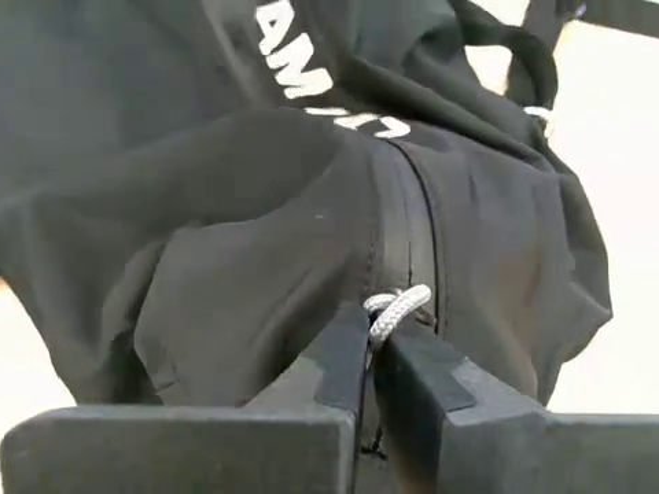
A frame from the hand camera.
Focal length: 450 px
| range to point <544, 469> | 0.036 meters |
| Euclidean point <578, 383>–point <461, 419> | 0.259 meters |
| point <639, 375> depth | 0.267 meters |
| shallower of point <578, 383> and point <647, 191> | point <578, 383> |
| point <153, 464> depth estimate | 0.035 meters |
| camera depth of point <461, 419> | 0.056 meters |
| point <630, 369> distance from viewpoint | 0.268 meters |
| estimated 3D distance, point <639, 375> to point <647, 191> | 0.140 meters |
